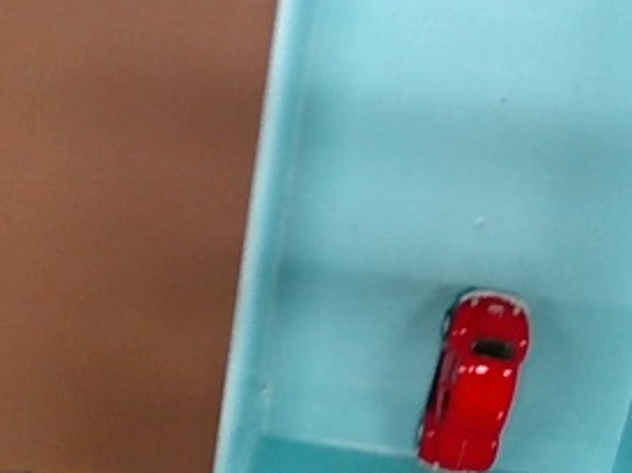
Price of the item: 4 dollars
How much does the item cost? 4 dollars
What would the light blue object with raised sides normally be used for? It is normally used to hold or carry small items.
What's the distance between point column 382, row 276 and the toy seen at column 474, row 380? The estimated distance from the toy seen at column 474, row 380 to point column 382, row 276 is 3.0 in.
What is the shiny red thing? A toy car
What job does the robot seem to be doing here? It seems to be picking up a small item from a container or placing one in it.
